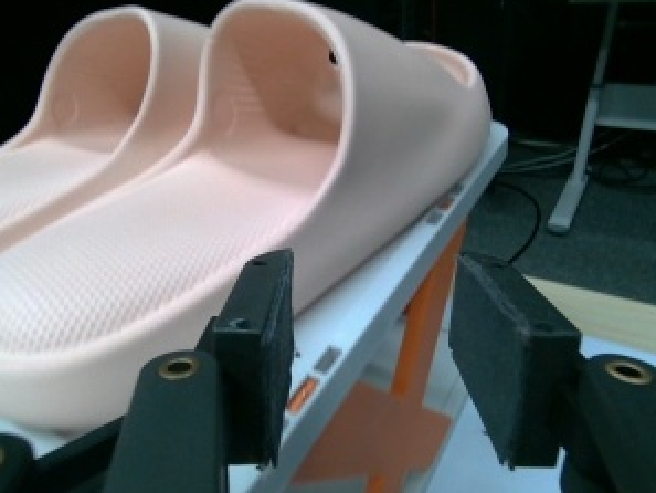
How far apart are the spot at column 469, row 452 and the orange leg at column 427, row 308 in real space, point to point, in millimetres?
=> 149
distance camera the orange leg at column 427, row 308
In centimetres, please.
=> 19.6
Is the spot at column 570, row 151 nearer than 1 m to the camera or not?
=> No.
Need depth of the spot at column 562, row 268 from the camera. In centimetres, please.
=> 148.1
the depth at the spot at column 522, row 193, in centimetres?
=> 186.3
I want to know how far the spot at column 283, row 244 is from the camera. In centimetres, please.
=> 14.2
